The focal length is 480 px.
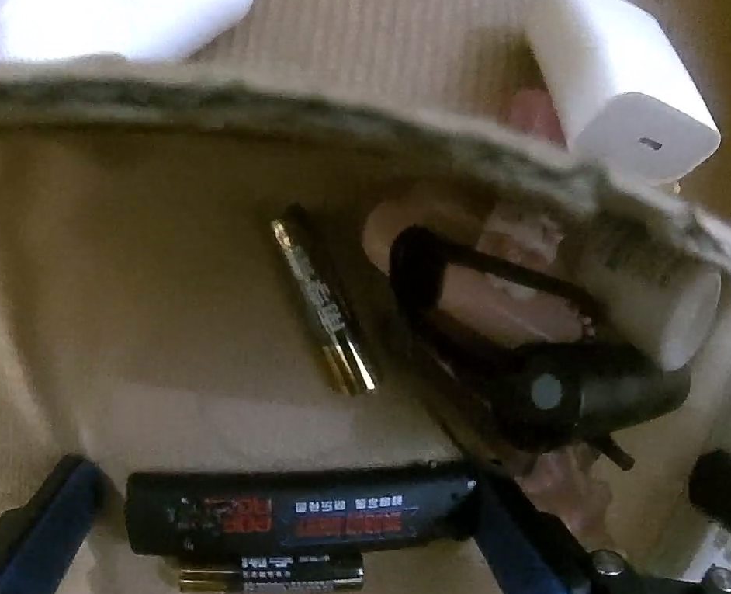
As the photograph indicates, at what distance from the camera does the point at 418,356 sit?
4.24 inches

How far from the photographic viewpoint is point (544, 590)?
0.214 feet

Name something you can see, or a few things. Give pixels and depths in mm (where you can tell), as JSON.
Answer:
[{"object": "white charger", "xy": [624, 77], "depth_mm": 70}, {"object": "cardboard box", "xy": [208, 104]}, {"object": "black cylindrical tube", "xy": [299, 510], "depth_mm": 92}, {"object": "white cylinder", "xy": [689, 317]}, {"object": "small battery", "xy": [271, 578], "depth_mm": 90}]

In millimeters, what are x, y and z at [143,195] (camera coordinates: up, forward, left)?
(24, 98, 49)

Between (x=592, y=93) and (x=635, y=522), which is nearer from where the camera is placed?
(x=592, y=93)

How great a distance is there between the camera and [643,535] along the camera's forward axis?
122 millimetres

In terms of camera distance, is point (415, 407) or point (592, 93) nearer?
point (592, 93)

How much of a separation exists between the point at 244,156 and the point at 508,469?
0.316 feet

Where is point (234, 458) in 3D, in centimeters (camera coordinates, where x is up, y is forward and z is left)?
(-3.5, 9.7, 2.8)

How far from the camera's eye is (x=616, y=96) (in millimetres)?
72

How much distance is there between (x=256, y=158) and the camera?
0.341 ft

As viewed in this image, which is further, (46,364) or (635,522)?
(635,522)

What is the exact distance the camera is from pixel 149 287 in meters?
0.10

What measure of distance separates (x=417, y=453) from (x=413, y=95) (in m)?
0.09

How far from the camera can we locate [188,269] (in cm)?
9.9

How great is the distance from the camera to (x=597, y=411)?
0.277 feet

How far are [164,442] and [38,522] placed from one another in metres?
0.03

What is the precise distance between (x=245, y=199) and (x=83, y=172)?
1.56 inches
